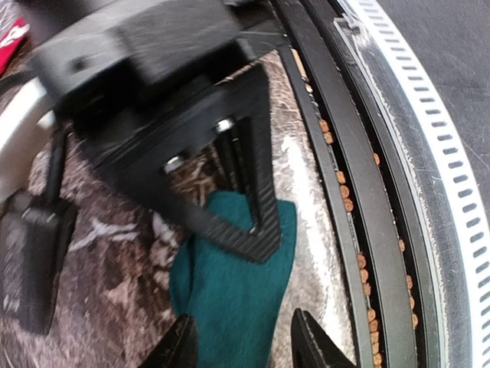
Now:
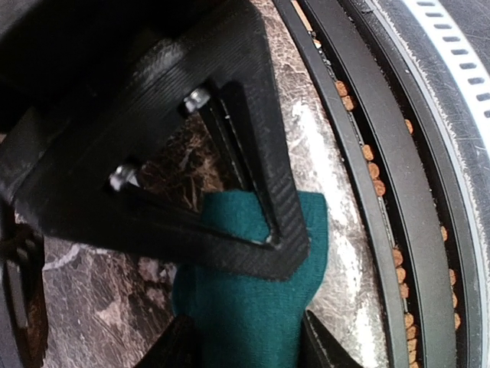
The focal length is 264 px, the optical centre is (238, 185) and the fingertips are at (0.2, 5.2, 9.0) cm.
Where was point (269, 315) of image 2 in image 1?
[249, 288]
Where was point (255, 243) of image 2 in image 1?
[242, 231]
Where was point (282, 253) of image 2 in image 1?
[262, 240]
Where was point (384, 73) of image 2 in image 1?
[360, 116]
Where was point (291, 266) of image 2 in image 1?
[267, 251]
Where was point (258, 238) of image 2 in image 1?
[245, 228]
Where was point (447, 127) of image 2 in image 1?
[407, 160]
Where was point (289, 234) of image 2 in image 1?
[267, 227]
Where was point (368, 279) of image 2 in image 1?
[336, 274]
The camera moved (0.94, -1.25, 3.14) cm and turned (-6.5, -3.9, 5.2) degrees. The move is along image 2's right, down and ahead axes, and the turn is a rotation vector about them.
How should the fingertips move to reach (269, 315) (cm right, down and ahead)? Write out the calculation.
Same point in image 1: (249, 288)
Lens distortion: too large to triangulate
Estimated depth ≈ 8.0 cm
Right of the camera ≈ 1.0 cm
Down from the camera ≈ 4.3 cm
From the fingertips = (right, down, depth) − fingertips = (1.0, 4.3, 8.0) − (0.2, 5.2, 9.0) = (0.8, -0.9, -1.0) cm
Would the fingertips close on that exact spot? maybe
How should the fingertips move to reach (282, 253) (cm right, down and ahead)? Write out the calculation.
Same point in image 1: (262, 240)
Lens distortion: small
Corrected for the turn = (262, 240) rotated by (6.5, 3.9, -5.2) degrees = (283, 207)
Shift in y = 207 − 253 = -46 px
Pixels from centre = 207 − 185 = 22 px
Depth = (focal length × move down − pixels from centre × move ahead) ÷ shift = (264 × (-1.25) − 22 × 3.14) ÷ (-46) = (-330 − 69.08) ÷ (-46) = -399.08 ÷ (-46) = 8.7 cm
Right of the camera = (x − centre x) × depth ÷ focal length = (282 − 238) × 8.7 ÷ 264 = 1.4 cm
Down from the camera = (y − centre y) × depth ÷ focal length = (253 − 185) × 8.7 ÷ 264 = 2.2 cm
From the fingertips = (right, down, depth) − fingertips = (1.4, 2.2, 8.7) − (0.2, 5.2, 9.0) = (1.2, -3.0, -0.3) cm
Would the fingertips close on that exact spot? no
